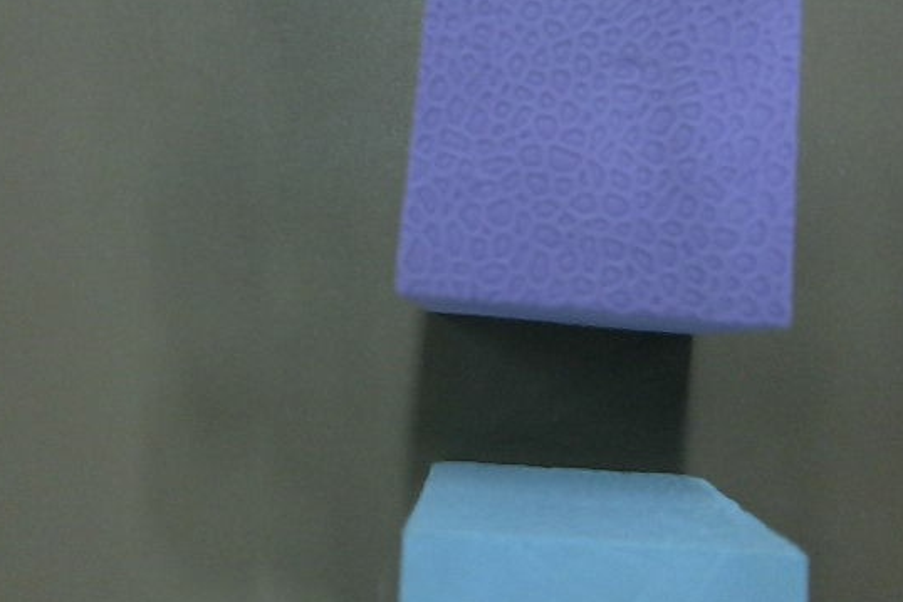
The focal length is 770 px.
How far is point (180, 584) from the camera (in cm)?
16.9
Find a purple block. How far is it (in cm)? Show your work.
Location: (606, 133)
Edge pixels: (414, 116), (797, 150)
Size in the image = √((797 - 414)² + (150 - 116)²) = 385 px
Actual size ≈ 6.0 cm
Depth = focal length × actual size / size in the image = 770 × 6.0 / 385 = 12.0 cm
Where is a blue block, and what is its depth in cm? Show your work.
Location: (598, 555)
Edge pixels: (401, 549), (799, 549)
Size in the image = 799 - 401 = 398 px
Actual size ≈ 5.9 cm
Depth = focal length × actual size / size in the image = 770 × 5.9 / 398 = 11.4 cm
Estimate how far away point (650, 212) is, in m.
0.118
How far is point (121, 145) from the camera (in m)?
0.183
